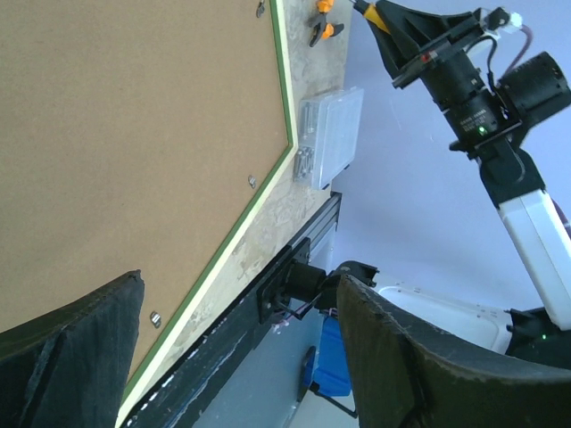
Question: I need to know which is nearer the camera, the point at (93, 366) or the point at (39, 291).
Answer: That would be the point at (93, 366).

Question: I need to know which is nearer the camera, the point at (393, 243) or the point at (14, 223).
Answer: That would be the point at (14, 223).

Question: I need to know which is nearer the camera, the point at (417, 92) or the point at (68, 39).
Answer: That would be the point at (68, 39).

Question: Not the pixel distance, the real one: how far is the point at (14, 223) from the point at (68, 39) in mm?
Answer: Estimated: 110 millimetres.

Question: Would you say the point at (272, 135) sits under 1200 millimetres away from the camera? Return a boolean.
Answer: True

